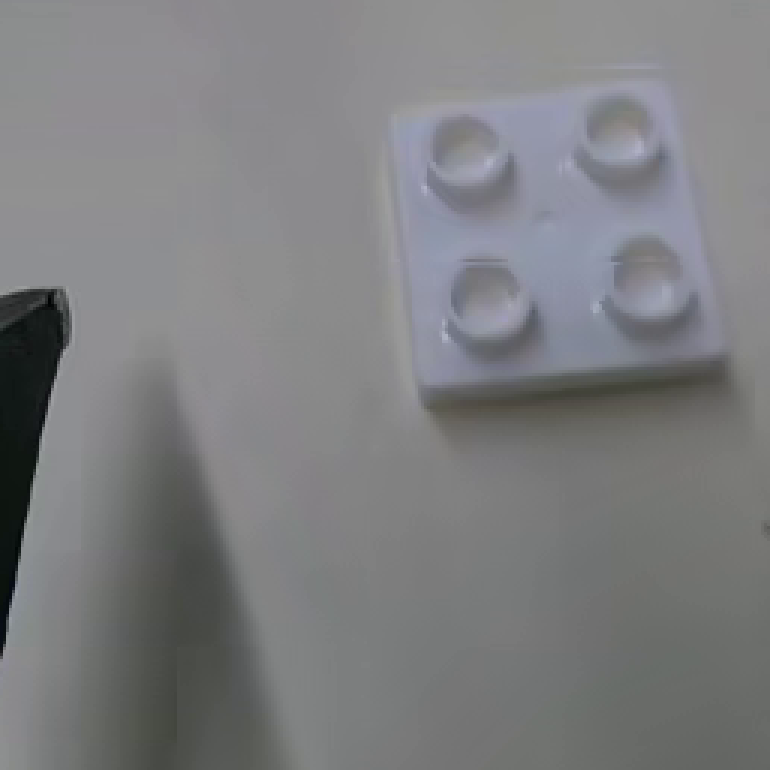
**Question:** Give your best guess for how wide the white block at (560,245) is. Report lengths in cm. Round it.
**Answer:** 3 cm

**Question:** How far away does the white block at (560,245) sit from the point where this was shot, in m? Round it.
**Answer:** 0.12 m

